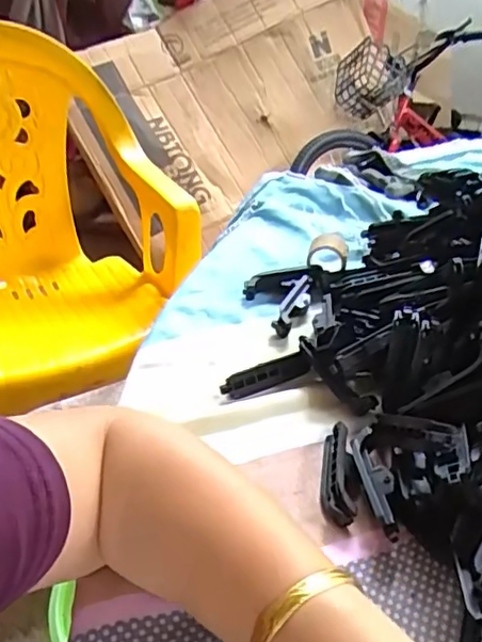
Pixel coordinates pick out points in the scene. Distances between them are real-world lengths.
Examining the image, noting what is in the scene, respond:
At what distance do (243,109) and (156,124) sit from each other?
1.040ft

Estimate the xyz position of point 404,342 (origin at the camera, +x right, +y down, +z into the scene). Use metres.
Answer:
(0.107, 0.015, 0.401)

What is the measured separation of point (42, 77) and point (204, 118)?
0.748m

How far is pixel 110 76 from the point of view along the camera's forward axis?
2260mm

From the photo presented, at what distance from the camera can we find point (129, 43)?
2.461m

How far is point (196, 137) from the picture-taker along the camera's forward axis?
7.026 ft

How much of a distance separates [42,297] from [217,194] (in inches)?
34.81

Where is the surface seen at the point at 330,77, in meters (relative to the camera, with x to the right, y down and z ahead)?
(0.319, -0.854, 2.306)

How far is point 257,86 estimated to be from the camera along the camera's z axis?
2.232 metres

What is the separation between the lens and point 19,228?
1.436 m

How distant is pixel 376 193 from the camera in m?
0.659

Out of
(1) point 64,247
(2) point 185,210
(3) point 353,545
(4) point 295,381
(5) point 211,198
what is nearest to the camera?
(3) point 353,545

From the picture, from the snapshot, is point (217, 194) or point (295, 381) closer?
point (295, 381)

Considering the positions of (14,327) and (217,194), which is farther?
(217,194)

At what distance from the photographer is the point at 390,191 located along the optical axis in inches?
26.10

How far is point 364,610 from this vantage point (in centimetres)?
22.0

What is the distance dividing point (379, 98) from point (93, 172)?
1047 mm

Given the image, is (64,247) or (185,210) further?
(64,247)

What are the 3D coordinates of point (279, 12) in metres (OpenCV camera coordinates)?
(0.149, -1.141, 2.466)

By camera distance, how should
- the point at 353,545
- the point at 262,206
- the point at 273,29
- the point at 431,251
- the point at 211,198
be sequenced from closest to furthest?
the point at 353,545 → the point at 431,251 → the point at 262,206 → the point at 211,198 → the point at 273,29

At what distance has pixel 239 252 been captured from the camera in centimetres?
59.6

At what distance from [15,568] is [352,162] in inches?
23.92

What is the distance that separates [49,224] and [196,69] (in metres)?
1.181
